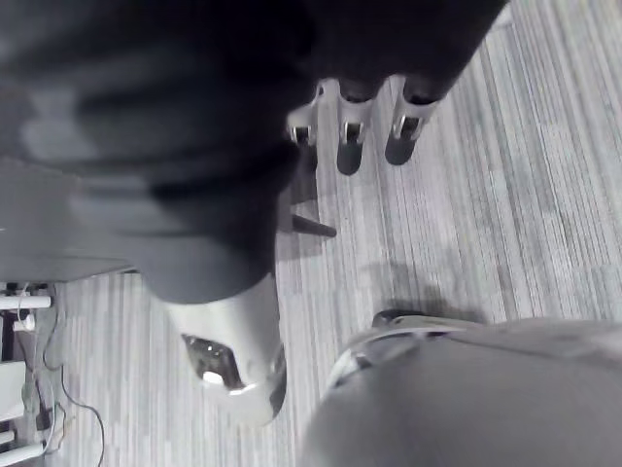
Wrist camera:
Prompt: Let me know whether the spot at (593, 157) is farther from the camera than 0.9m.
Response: nope

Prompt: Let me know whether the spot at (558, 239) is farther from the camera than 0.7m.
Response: nope

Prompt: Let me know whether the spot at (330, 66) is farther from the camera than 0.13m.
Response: nope

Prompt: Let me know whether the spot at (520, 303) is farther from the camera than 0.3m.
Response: yep

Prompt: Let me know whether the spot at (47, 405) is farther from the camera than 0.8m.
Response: yep

